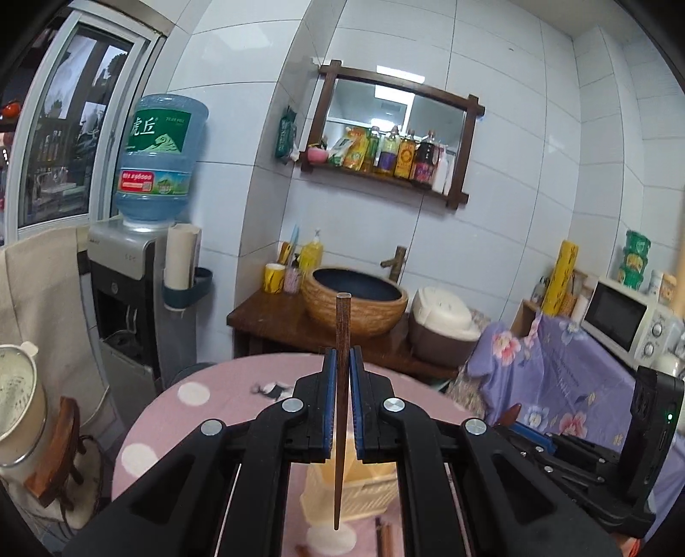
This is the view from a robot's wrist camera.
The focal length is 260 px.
Could you work out the distance between pixel x=353, y=132 and pixel x=255, y=387? I need it in cm. Reply in plain English.
Answer: It comes to 99.0 centimeters.
Could you check which is nearer to the camera, pixel x=255, y=387 or pixel x=350, y=142? Reply in plain English.
Answer: That's pixel x=255, y=387.
How far back from the lens is pixel x=451, y=369? I need it in cm. Reply in plain English.
Answer: Roughly 77.8 centimeters.
From this vantage point, how far off is pixel x=329, y=129? I need it in cm. Reply in plain English.
Answer: It's about 102.7 centimeters away.
